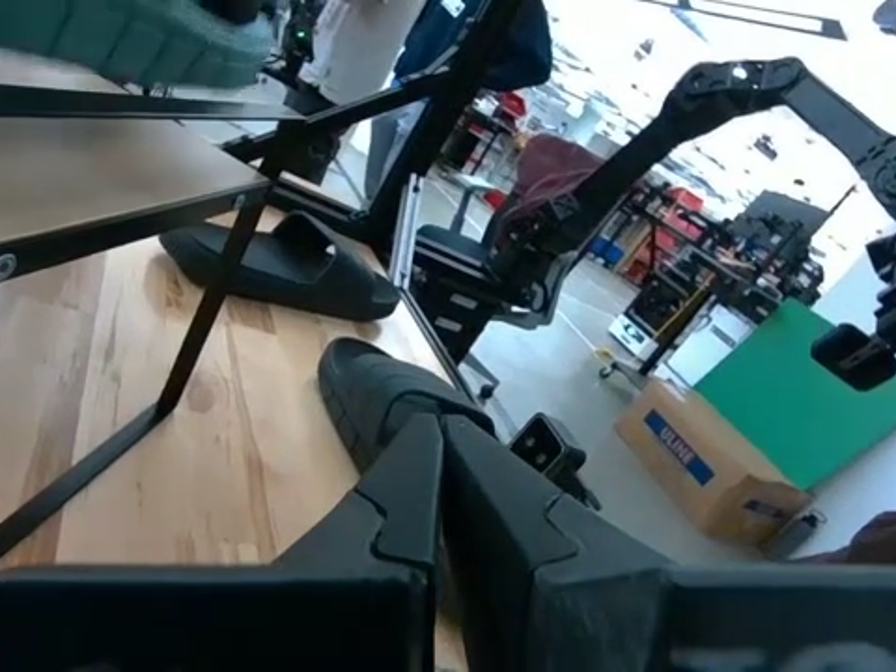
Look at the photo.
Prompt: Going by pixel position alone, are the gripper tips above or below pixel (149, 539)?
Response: above

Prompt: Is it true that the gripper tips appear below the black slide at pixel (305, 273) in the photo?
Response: yes

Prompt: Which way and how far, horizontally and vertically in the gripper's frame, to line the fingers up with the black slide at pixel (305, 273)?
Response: left: 9.0 centimeters, down: 7.0 centimeters

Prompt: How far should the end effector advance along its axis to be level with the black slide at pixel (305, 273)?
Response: 42.3 centimeters

